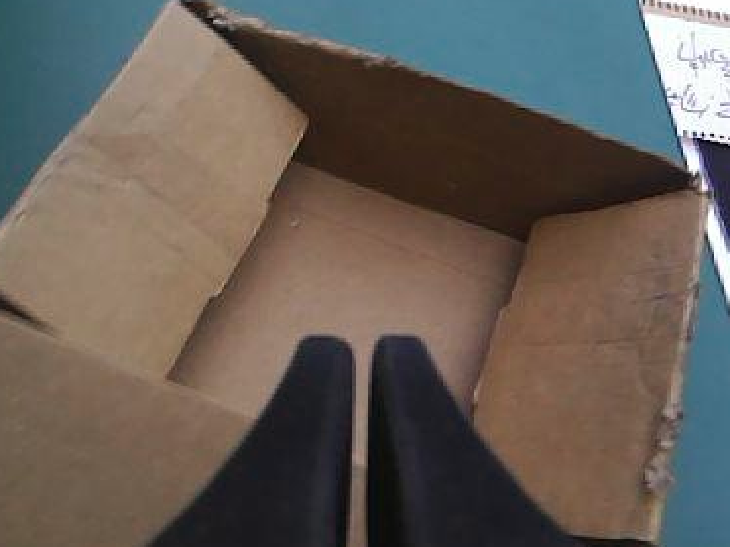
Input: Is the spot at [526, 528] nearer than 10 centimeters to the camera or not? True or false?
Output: true
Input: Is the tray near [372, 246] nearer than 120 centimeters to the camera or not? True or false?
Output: true
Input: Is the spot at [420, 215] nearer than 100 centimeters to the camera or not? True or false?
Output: true
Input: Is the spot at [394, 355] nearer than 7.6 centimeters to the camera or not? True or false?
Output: false
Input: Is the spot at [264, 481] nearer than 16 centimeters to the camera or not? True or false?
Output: true
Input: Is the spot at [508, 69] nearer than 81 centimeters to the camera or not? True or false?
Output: true
